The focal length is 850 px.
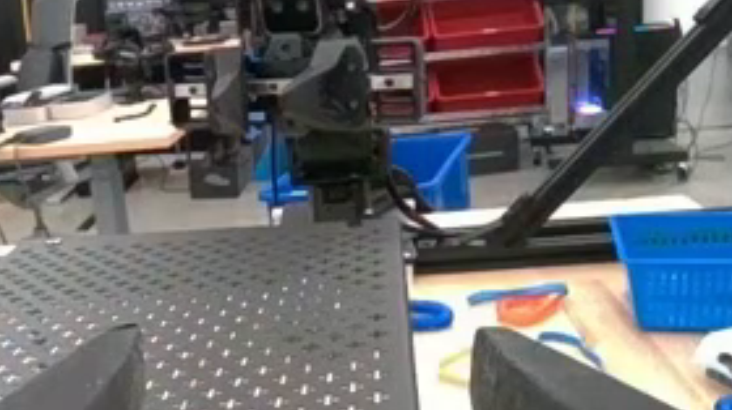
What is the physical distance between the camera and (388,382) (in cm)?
27.7

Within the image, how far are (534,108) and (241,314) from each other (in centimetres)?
389.0

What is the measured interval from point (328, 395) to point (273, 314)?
73 mm

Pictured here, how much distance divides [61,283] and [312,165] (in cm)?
37.8

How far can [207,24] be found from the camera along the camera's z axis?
374.1cm

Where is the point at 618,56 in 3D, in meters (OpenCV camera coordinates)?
(1.115, -0.669, 4.042)

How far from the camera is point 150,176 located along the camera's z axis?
3.69 metres

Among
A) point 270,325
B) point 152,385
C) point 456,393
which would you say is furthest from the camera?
point 456,393

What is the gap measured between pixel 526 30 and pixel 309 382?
419.2 centimetres

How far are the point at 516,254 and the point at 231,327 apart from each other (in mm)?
465

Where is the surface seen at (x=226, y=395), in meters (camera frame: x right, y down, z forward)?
(-0.046, 0.062, 0.271)

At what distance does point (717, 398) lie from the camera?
1.722ft

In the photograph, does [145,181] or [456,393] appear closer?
[456,393]

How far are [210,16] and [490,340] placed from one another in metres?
3.84

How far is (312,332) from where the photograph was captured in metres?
0.32

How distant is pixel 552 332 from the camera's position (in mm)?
618

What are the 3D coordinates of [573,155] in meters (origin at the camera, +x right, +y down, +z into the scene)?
(0.173, -0.042, 0.756)

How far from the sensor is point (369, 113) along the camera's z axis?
1.944 ft

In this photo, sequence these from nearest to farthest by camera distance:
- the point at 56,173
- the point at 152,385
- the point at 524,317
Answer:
the point at 152,385, the point at 524,317, the point at 56,173

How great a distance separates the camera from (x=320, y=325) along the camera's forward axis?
0.32 m

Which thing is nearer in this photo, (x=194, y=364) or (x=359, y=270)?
(x=194, y=364)

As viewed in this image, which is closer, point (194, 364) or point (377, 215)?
point (194, 364)

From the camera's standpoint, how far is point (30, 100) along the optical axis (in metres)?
2.49
